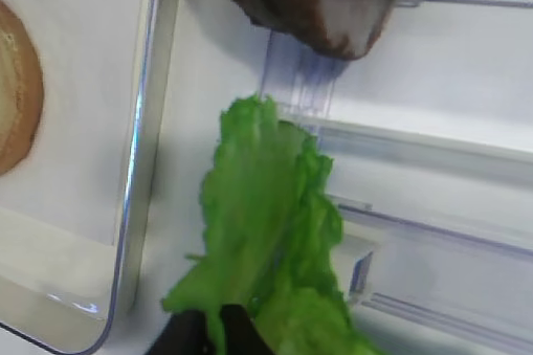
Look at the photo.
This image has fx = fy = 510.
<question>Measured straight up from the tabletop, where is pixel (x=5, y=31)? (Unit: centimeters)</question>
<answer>1.8 cm</answer>
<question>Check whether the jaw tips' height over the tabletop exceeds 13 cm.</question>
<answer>no</answer>
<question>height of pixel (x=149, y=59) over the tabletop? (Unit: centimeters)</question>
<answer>1.8 cm</answer>
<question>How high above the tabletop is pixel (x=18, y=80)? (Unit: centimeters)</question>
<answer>1.9 cm</answer>
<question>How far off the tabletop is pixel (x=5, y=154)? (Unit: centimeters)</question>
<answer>1.7 cm</answer>
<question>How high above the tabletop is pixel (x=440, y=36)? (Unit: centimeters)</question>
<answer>0.0 cm</answer>
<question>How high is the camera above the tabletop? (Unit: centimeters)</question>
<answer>18.6 cm</answer>
